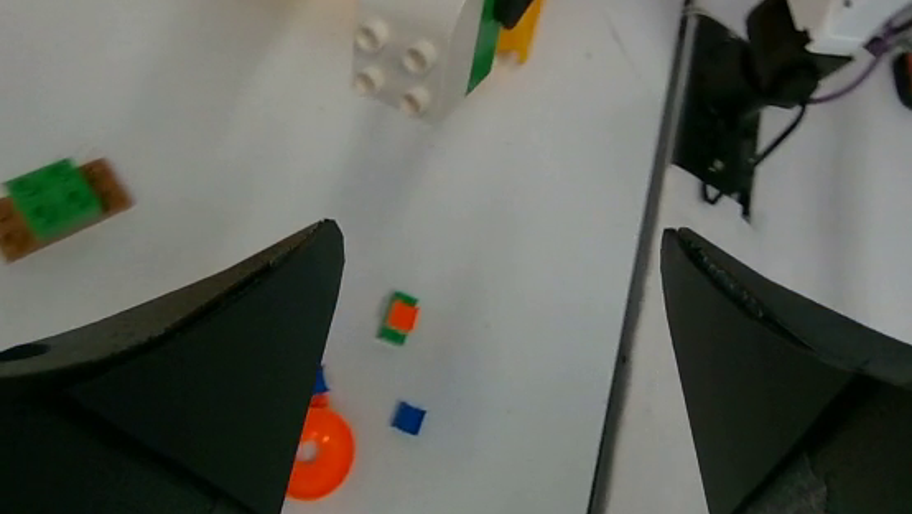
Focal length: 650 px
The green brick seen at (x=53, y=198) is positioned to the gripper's left.
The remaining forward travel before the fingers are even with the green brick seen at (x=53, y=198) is 109 mm.
